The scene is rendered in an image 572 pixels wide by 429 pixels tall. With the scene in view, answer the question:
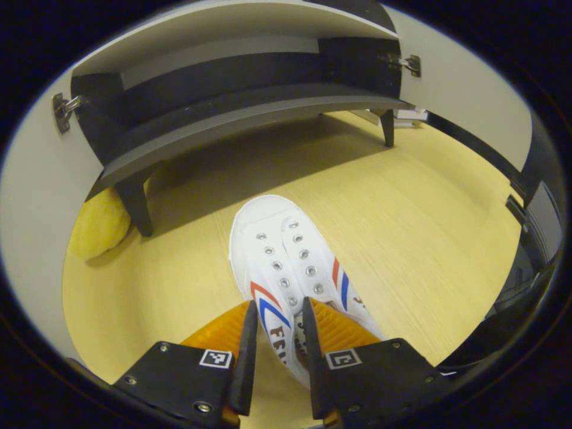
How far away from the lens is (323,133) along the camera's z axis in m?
0.300

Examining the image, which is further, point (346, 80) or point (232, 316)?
point (346, 80)

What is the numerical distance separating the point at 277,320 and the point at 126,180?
7.01 inches

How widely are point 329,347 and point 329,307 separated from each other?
0.041 m

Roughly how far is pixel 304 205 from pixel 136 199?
0.168 meters

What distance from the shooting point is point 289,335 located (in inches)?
3.90

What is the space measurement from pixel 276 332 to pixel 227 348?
41mm

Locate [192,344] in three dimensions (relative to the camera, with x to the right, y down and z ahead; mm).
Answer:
(-47, 75, 66)

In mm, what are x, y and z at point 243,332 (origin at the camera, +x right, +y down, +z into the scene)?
(-23, 74, 84)

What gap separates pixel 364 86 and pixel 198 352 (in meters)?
0.405

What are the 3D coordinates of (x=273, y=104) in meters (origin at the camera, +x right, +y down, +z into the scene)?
(-0.011, -0.114, 0.147)

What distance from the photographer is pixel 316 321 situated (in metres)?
0.095

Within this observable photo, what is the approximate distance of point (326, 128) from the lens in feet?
1.030

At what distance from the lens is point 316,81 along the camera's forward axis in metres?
0.291

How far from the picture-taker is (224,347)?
0.069 metres

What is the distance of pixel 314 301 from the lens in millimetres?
115

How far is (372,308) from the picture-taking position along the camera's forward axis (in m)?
0.116

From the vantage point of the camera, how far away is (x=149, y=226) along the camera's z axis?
166 millimetres
